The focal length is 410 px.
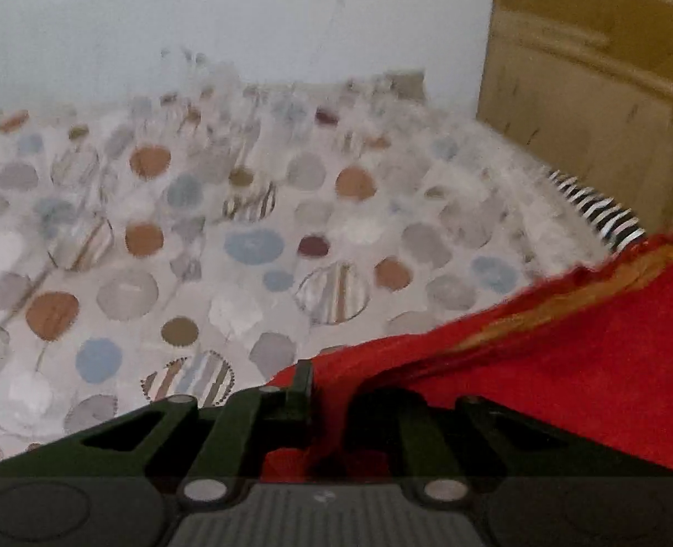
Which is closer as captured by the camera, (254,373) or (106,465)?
(106,465)

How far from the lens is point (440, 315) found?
1.399 ft

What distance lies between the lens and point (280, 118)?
61.0 centimetres

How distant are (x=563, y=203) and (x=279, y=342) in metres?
0.57

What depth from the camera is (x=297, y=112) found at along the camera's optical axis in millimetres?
633

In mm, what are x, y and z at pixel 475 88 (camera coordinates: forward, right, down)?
(1480, 566, -746)

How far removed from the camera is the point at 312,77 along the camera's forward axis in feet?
4.38

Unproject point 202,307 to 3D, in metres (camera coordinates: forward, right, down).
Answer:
(0.407, -0.138, 0.035)

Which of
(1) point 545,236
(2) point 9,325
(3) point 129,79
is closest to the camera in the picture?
(2) point 9,325

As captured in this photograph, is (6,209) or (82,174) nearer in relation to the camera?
(6,209)

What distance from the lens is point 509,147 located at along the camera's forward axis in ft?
2.48

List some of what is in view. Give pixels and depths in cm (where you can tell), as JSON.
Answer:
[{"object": "red cloth", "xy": [598, 359]}, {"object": "bedspread", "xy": [128, 248], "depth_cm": 43.4}, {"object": "brown wooden wardrobe", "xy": [625, 55], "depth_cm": 78.0}, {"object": "striped blanket", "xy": [598, 215], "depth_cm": 71.7}]

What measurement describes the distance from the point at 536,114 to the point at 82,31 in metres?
1.57

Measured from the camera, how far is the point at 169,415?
0.281 feet

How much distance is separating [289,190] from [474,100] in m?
1.29

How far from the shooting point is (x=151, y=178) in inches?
19.42

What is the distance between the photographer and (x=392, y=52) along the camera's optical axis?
1.34m

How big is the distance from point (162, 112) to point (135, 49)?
823 millimetres
